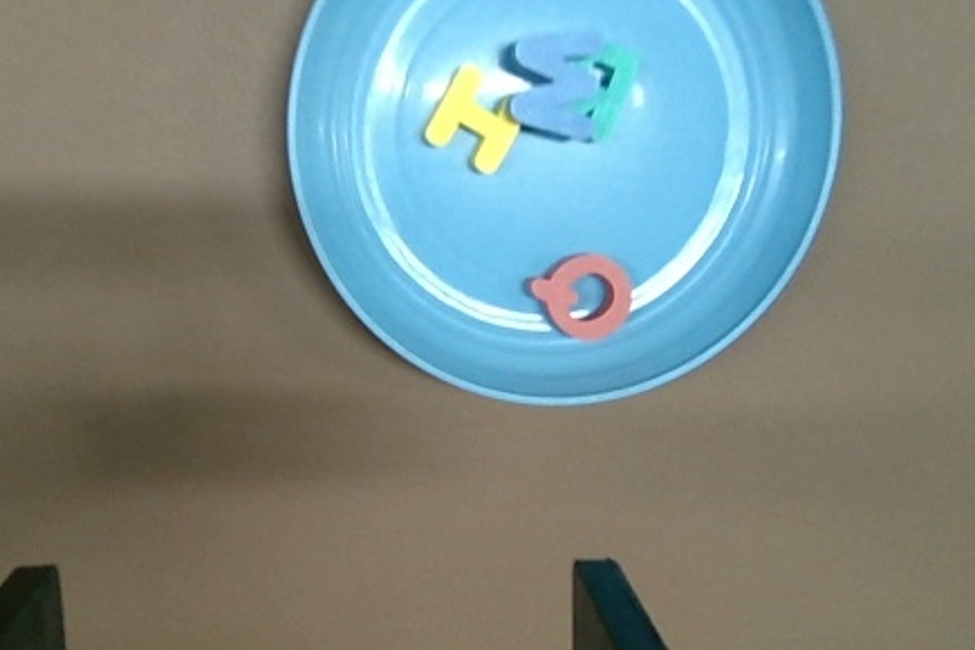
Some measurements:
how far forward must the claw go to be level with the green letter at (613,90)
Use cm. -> Approximately 16.3 cm.
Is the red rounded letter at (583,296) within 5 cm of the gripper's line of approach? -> no
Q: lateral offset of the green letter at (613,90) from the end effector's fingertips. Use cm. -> Probably 9.8 cm right.
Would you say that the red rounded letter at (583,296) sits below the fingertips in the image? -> No.
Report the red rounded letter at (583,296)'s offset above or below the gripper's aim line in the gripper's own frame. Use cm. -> The gripper should go 2.7 cm up.
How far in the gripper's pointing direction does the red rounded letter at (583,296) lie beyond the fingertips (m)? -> 0.165 m from the fingertips.
